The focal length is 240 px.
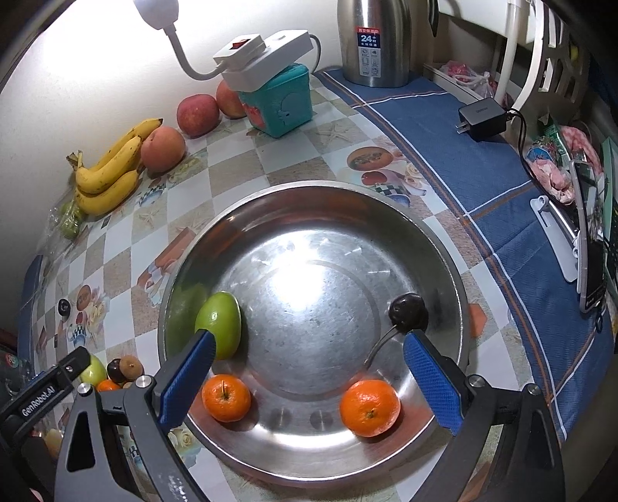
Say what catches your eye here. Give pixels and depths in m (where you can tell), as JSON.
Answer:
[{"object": "charger", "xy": [483, 118], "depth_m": 0.203}, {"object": "kettle", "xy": [373, 39]}, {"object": "teal box", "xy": [282, 100], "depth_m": 0.233}, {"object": "dark cherry", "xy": [408, 311], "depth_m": 0.155}, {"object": "steel bowl", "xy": [444, 247]}, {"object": "green mango", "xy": [220, 321], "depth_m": 0.162}]

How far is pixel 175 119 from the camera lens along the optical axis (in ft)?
1.085

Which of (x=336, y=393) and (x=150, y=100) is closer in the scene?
(x=336, y=393)

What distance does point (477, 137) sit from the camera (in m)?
0.229

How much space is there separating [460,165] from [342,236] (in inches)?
7.07

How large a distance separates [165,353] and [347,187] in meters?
0.202

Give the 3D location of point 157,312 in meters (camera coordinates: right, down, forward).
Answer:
(-0.158, 0.049, 0.209)

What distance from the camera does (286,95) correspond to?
0.749ft

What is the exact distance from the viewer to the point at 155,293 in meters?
0.217

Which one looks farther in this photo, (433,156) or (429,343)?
(433,156)

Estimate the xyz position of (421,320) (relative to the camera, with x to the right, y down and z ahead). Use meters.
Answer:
(0.084, 0.040, 0.158)

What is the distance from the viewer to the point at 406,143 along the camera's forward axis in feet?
0.805

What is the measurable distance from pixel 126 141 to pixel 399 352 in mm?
480

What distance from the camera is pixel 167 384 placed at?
65 mm

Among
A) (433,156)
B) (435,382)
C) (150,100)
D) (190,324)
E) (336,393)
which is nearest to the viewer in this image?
(435,382)

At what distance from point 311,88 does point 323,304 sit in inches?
14.66

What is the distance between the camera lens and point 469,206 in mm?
199

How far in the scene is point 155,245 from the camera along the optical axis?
24.3 centimetres
